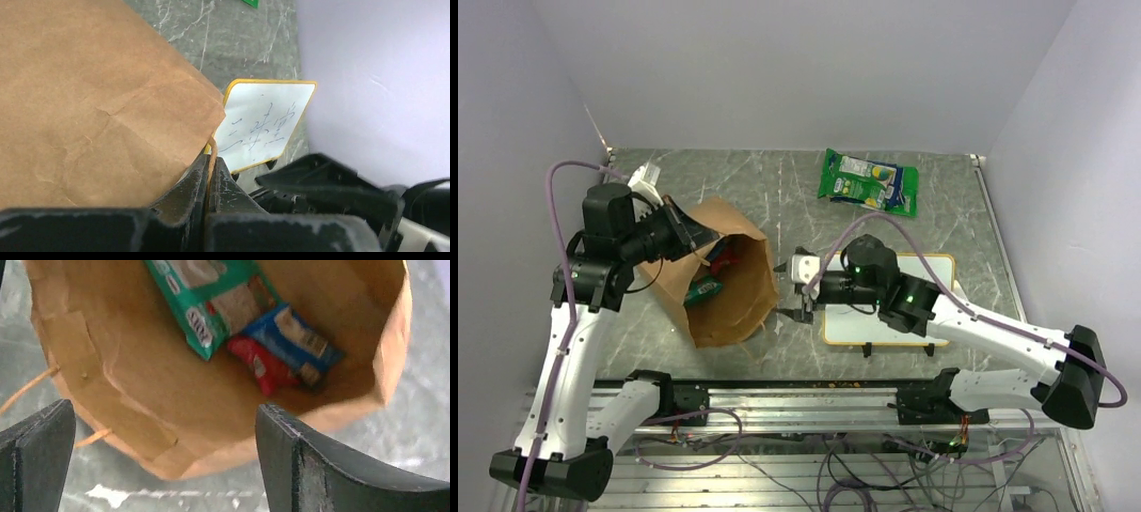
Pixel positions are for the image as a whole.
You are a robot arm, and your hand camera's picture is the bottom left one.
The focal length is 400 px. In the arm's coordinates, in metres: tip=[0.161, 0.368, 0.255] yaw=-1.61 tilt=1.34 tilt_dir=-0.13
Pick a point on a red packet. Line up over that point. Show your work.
Red packet: pixel (261, 367)
Spot straight below the gripper: (85, 488)
Gap right in the image: about 0.177 m
Gap up in the image: about 0.135 m
Image right, in the arm's axes = (cos(yaw), sin(yaw)) = (cos(-1.61), sin(-1.61)) = (-0.039, -0.999)
Image up, in the arm's axes = (-sin(yaw), cos(yaw)) = (0.999, -0.039)
Move = gap right * image right + gap up * image up = 0.177 * (-0.039, -0.999) + 0.135 * (0.999, -0.039) = (0.128, -0.182) m
Target = tip + move = (0.161, 0.368) + (0.128, -0.182) = (0.289, 0.186) m
Length of the move = sqrt(0.128^2 + (-0.182)^2) = 0.223 m
Lined up to begin with (within 0.02 m)? 0.223 >= 0.02, so no
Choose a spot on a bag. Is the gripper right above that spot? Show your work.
Bag: pixel (101, 374)
Spot straight below the gripper: (85, 488)
Gap right in the image: about -0.003 m
Gap up in the image: about 0.088 m
Image right, in the arm's axes = (cos(yaw), sin(yaw)) = (cos(-1.61), sin(-1.61)) = (-0.039, -0.999)
Image up, in the arm's axes = (-sin(yaw), cos(yaw)) = (0.999, -0.039)
Move = gap right * image right + gap up * image up = -0.003 * (-0.039, -0.999) + 0.088 * (0.999, -0.039) = (0.088, 0.000) m
Target = tip + move = (0.161, 0.368) + (0.088, 0.000) = (0.249, 0.368) m
Length of the move = sqrt(0.088^2 + 0.000^2) = 0.088 m
Lined up (within 0.02 m)? 0.088 >= 0.02, so no
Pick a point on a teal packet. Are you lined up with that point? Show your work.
Teal packet: pixel (203, 294)
Spot straight below the gripper: (85, 488)
Gap right in the image: about 0.103 m
Gap up in the image: about 0.209 m
Image right, in the arm's axes = (cos(yaw), sin(yaw)) = (cos(-1.61), sin(-1.61)) = (-0.039, -0.999)
Image up, in the arm's axes = (-sin(yaw), cos(yaw)) = (0.999, -0.039)
Move = gap right * image right + gap up * image up = 0.103 * (-0.039, -0.999) + 0.209 * (0.999, -0.039) = (0.205, -0.111) m
Target = tip + move = (0.161, 0.368) + (0.205, -0.111) = (0.366, 0.257) m
Length of the move = sqrt(0.205^2 + (-0.111)^2) = 0.233 m
Lined up (within 0.02 m)? 0.233 >= 0.02, so no
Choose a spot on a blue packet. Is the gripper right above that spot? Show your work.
Blue packet: pixel (292, 343)
Spot straight below the gripper: (85, 488)
Gap right in the image: about 0.217 m
Gap up in the image: about 0.168 m
Image right, in the arm's axes = (cos(yaw), sin(yaw)) = (cos(-1.61), sin(-1.61)) = (-0.039, -0.999)
Image up, in the arm's axes = (-sin(yaw), cos(yaw)) = (0.999, -0.039)
Move = gap right * image right + gap up * image up = 0.217 * (-0.039, -0.999) + 0.168 * (0.999, -0.039) = (0.159, -0.223) m
Target = tip + move = (0.161, 0.368) + (0.159, -0.223) = (0.320, 0.145) m
Length of the move = sqrt(0.159^2 + (-0.223)^2) = 0.274 m
Lined up (within 0.02 m)? 0.274 >= 0.02, so no
